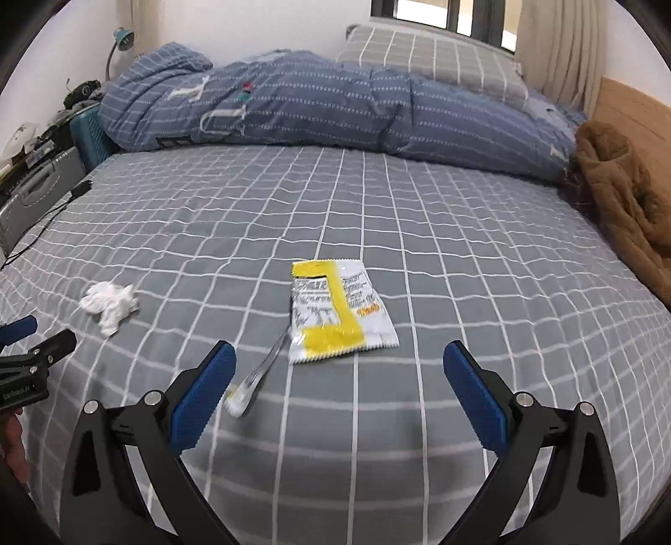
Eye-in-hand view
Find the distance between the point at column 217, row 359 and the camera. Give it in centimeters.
approx. 9.6 cm
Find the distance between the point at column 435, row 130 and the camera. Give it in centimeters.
approx. 51.4 cm
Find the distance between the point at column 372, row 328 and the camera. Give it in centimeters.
approx. 20.5 cm
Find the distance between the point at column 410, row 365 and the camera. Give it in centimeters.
approx. 19.3 cm
